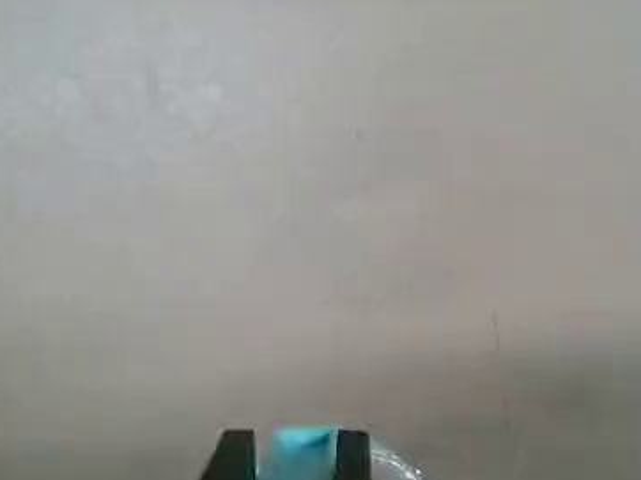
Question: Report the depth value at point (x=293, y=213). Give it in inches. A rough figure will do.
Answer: about 14in

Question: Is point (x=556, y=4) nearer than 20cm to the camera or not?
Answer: nope

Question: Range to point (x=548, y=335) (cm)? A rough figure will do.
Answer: about 34cm

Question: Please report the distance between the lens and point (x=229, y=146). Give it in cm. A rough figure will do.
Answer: about 35cm

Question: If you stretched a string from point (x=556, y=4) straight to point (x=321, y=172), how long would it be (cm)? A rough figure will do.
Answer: about 14cm

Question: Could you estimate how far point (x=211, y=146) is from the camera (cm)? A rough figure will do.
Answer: about 35cm

